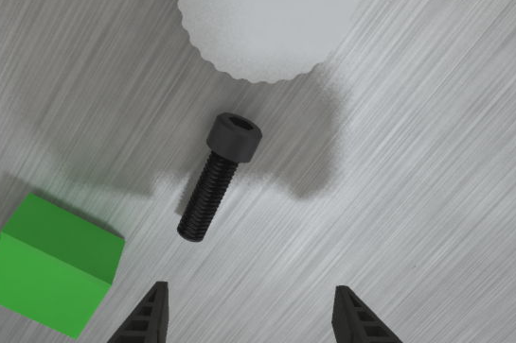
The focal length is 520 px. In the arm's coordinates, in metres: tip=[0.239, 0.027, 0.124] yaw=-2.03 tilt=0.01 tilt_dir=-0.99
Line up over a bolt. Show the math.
Bolt: pixel (219, 171)
Going straight down, the gripper lands at: (244, 214)
Offset right in the picture ≈ -0.011 m
Offset up in the picture ≈ 0.027 m
Picture right, in the arm's axes = (cos(yaw), sin(yaw)) = (cos(-2.03), sin(-2.03)) = (-0.443, -0.896)
Picture up, in the arm's axes = (-sin(yaw), cos(yaw)) = (0.896, -0.443)
Move = offset right × picture right + offset up × picture up = -0.011 × (-0.443, -0.896) + 0.027 × (0.896, -0.443) = (0.029, -0.002) m
New position = tip + move = (0.239, 0.027) + (0.029, -0.002) = (0.268, 0.025) m
Distance to move = √(0.029² + (-0.002)²) = 0.029 m
Lined up before the move (within 0.02 m)? 0.029 ≥ 0.02, so no
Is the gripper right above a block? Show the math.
Block: pixel (50, 266)
Going straight down, the gripper lands at: (244, 214)
Offset right in the picture ≈ -0.072 m
Offset up in the picture ≈ -0.004 m
Picture right, in the arm's axes = (cos(yaw), sin(yaw)) = (cos(-2.03), sin(-2.03)) = (-0.443, -0.896)
Picture up, in the arm's axes = (-sin(yaw), cos(yaw)) = (0.896, -0.443)
Move = offset right × picture right + offset up × picture up = -0.072 × (-0.443, -0.896) + (-0.004) × (0.896, -0.443) = (0.028, 0.066) m
New position = tip + move = (0.239, 0.027) + (0.028, 0.066) = (0.267, 0.093) m
Distance to move = √(0.028² + 0.066²) = 0.072 m
Lined up (within 0.02 m)? 0.072 ≥ 0.02, so no
